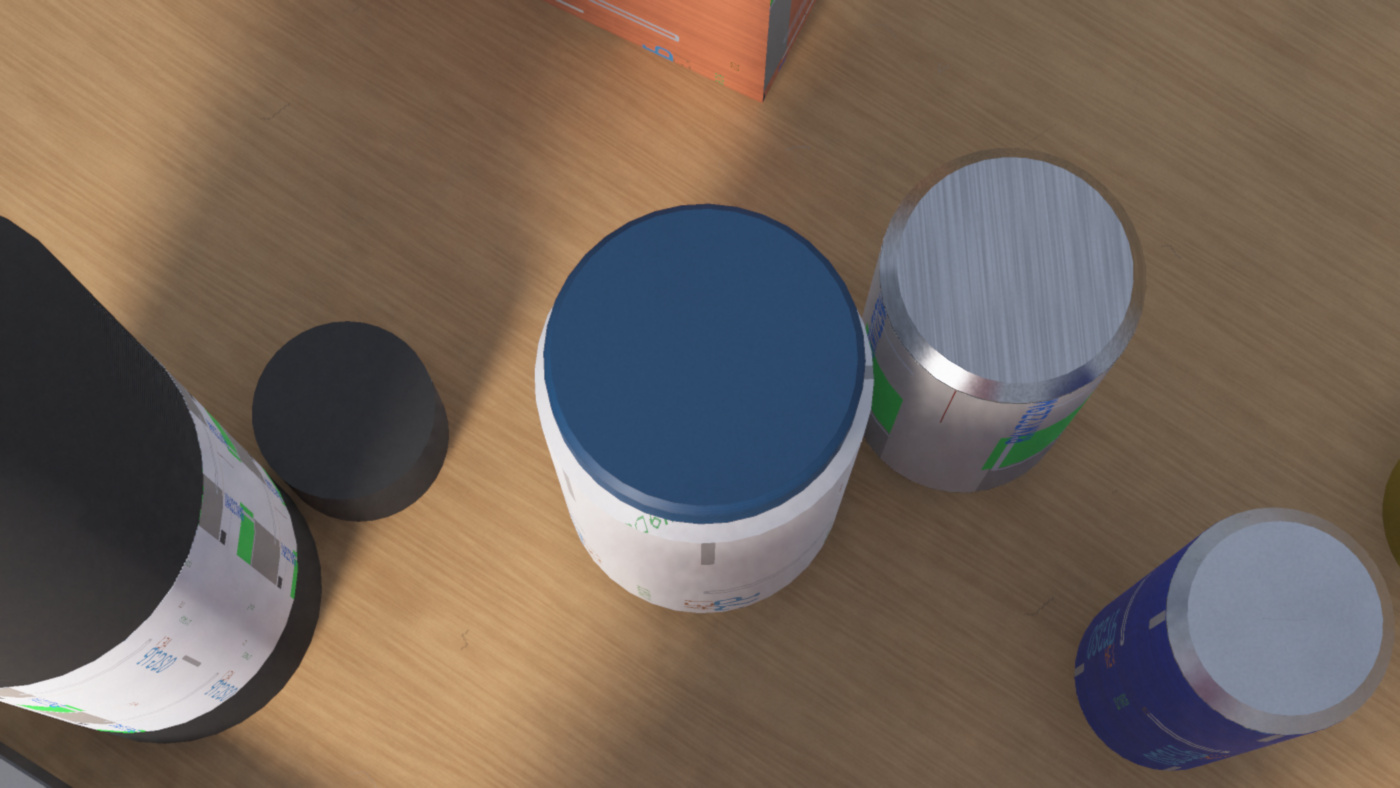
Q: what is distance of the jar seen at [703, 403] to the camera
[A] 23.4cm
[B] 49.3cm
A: [B] 49.3cm
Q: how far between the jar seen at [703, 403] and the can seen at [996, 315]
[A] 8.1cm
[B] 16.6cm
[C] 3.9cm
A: [A] 8.1cm
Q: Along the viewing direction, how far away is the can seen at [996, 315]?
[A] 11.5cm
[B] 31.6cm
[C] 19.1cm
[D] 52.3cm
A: [D] 52.3cm
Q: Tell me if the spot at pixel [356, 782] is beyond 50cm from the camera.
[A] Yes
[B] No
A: [A] Yes
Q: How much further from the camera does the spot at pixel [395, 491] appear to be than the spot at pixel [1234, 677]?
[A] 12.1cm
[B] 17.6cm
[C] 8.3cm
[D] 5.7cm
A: [A] 12.1cm
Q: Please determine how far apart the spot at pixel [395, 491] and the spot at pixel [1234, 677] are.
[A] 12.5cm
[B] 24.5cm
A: [B] 24.5cm
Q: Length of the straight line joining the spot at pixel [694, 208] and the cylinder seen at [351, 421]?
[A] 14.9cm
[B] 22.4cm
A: [A] 14.9cm
